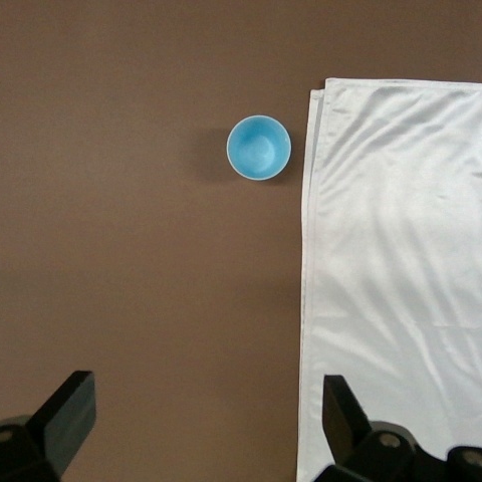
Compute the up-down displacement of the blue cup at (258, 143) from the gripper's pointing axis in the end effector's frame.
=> Up by 6.7 in.
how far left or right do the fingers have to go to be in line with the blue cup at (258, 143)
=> Right by 1.7 in.
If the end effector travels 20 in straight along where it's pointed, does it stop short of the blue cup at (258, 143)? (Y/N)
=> N.
